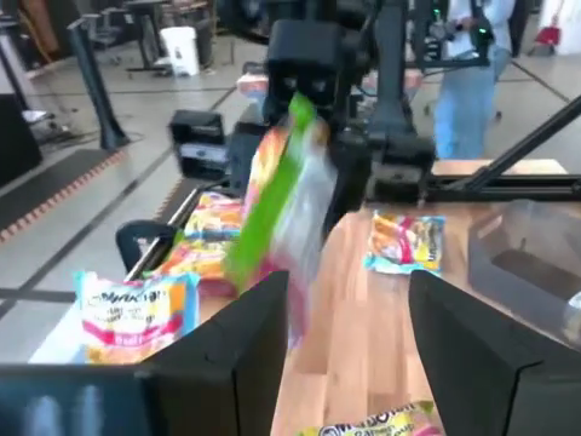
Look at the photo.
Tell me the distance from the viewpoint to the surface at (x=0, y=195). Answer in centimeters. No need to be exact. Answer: 293 centimeters.
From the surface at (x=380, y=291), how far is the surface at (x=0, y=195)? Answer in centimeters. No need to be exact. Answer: 326 centimeters.
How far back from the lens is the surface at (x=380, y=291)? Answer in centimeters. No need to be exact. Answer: 53 centimeters.
